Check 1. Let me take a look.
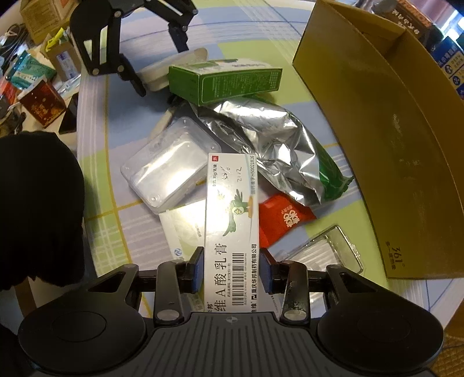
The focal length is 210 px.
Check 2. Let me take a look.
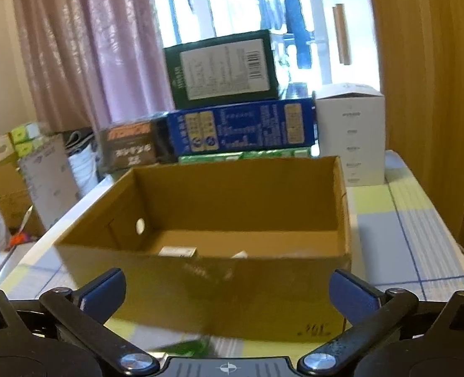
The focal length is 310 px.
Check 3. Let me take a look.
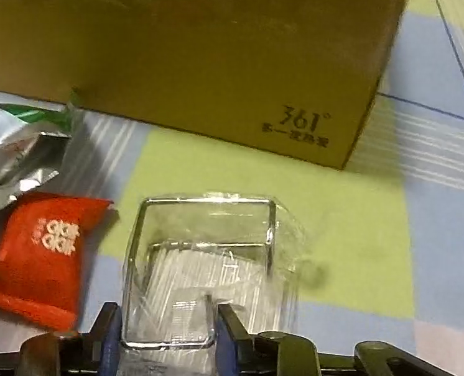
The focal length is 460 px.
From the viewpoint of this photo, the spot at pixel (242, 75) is 0.223 metres away.
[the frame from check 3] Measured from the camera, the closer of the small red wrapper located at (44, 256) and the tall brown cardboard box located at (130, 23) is the small red wrapper.
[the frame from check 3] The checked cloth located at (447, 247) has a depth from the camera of 0.229 metres.
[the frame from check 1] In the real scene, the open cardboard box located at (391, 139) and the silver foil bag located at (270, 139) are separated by 0.120 metres, point to point.
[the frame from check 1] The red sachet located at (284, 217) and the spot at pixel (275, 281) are 0.101 metres apart.
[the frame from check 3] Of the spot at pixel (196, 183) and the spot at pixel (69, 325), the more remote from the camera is the spot at pixel (196, 183).
